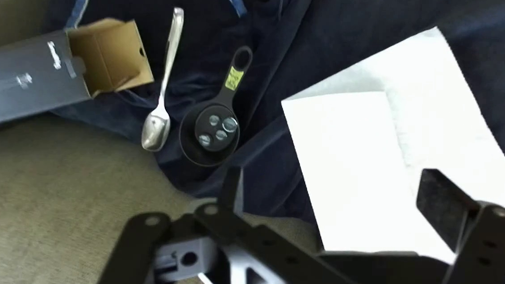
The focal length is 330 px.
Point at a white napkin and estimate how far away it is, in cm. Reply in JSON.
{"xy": [386, 121], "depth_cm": 36.8}
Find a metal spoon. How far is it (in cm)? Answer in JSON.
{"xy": [158, 122], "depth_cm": 47.1}
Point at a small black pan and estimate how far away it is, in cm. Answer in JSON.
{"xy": [210, 123], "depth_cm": 47.3}
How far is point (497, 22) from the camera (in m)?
0.365
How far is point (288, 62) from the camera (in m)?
0.447
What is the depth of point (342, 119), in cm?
36.5
